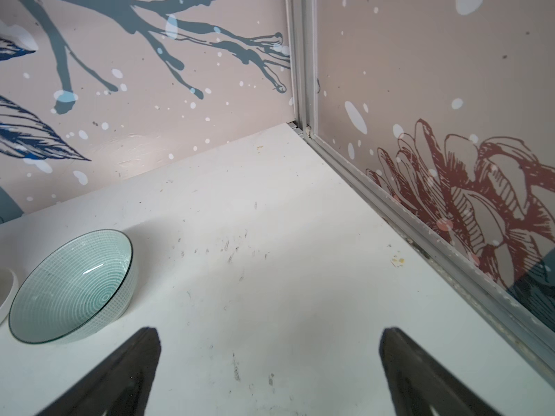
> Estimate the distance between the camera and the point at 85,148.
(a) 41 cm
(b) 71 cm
a
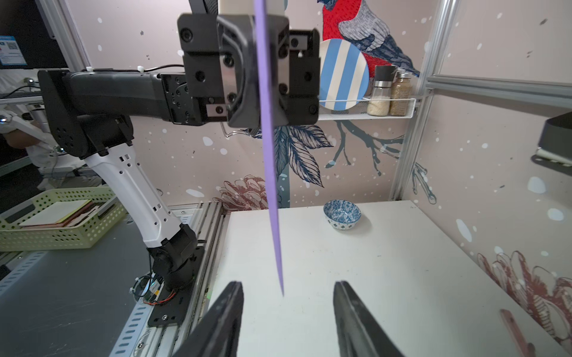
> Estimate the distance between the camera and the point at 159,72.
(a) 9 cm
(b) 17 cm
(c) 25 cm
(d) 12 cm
c
